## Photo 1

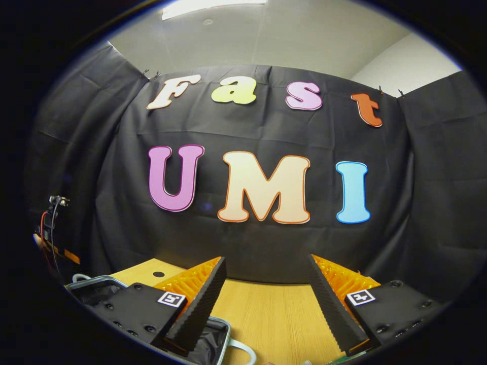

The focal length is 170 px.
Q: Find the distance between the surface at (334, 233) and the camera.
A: 58 cm
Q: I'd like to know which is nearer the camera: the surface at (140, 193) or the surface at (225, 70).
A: the surface at (140, 193)
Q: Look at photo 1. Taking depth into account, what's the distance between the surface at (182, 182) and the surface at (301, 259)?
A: 62 cm
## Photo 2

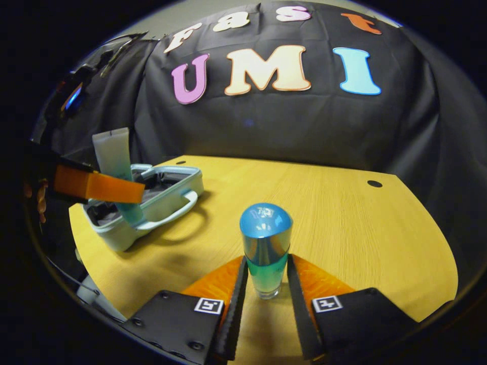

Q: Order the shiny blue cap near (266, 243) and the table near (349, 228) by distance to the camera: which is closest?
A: the shiny blue cap
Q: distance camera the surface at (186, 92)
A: 71 cm
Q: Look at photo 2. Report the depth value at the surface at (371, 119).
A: 46 cm
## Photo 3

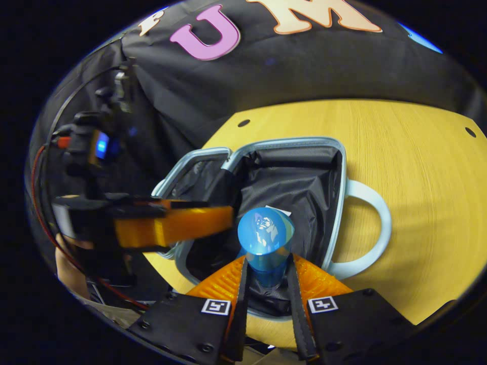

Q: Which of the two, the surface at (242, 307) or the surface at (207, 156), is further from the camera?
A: the surface at (207, 156)
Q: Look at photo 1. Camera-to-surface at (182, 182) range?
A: 64 cm
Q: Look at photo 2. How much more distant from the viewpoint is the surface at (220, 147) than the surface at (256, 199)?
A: 37 cm
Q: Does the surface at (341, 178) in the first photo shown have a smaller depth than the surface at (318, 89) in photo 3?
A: no
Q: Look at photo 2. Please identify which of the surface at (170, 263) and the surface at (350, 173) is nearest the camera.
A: the surface at (170, 263)
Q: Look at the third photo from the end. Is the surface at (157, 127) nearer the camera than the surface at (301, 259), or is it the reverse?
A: the surface at (301, 259)
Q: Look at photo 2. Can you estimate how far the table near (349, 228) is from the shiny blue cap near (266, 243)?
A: 27 cm
